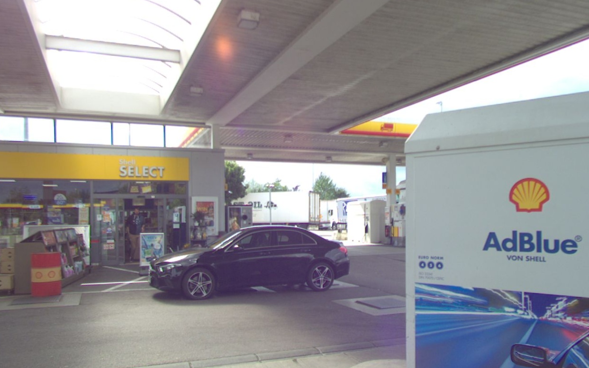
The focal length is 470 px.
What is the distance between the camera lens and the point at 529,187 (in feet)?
10.5

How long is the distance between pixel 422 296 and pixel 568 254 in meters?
6.79

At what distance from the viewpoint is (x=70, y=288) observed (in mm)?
11027

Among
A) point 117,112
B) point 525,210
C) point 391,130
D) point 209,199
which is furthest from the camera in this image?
point 391,130

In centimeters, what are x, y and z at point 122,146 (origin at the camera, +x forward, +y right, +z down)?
(1607, -585, -124)

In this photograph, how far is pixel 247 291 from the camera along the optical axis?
1036 centimetres

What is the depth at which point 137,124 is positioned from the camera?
55.0ft

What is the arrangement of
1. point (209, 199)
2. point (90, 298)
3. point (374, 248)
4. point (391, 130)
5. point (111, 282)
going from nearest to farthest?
point (90, 298), point (111, 282), point (209, 199), point (391, 130), point (374, 248)

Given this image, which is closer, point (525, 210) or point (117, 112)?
point (525, 210)

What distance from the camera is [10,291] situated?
991cm

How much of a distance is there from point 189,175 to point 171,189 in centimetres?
406

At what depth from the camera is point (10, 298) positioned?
980cm

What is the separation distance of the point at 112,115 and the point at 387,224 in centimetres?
1577

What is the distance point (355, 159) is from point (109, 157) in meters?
16.4

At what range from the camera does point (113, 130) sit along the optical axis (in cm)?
1654

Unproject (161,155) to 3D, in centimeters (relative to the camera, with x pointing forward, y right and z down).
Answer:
(1664, -467, -99)

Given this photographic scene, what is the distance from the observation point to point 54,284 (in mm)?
9752

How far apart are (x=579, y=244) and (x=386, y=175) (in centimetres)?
2369

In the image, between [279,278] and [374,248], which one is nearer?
[279,278]

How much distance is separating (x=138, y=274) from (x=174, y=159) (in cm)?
452

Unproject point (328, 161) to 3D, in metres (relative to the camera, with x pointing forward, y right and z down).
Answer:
(28.17, 2.03, -1.30)

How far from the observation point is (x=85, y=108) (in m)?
15.2

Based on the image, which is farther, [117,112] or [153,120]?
[153,120]
